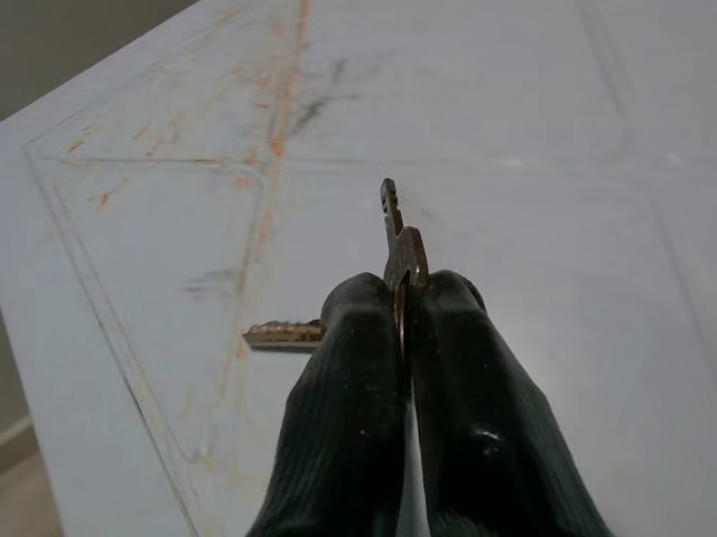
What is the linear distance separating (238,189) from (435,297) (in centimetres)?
7.9

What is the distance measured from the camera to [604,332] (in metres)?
0.099

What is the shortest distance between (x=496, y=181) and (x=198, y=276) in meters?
0.088

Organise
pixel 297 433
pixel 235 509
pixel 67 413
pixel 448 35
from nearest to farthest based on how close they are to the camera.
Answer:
pixel 297 433 < pixel 235 509 < pixel 67 413 < pixel 448 35

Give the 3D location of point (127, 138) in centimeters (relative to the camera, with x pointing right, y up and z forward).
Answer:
(-8.8, 4.7, 17.0)

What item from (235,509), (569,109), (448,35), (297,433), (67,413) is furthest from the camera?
(448,35)

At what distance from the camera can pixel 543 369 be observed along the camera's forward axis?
96 mm

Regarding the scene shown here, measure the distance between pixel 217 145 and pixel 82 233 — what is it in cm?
5.3

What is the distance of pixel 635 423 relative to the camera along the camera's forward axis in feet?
0.288

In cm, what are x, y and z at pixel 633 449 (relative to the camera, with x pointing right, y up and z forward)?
(5.2, -3.6, 8.5)

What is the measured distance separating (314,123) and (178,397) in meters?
0.095

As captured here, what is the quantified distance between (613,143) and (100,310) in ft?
0.500

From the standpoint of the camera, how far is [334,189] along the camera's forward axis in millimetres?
135

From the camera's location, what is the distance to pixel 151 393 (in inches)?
4.39

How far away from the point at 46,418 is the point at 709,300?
0.160 meters

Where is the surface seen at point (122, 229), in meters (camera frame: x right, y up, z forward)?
(-0.076, 0.010, 0.144)

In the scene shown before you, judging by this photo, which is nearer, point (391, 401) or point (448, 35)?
point (391, 401)

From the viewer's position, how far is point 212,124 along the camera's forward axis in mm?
163

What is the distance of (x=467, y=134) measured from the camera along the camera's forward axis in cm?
13.7

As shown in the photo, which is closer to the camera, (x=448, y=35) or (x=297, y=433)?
(x=297, y=433)

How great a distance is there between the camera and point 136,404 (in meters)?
0.111

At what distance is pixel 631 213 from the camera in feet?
0.369
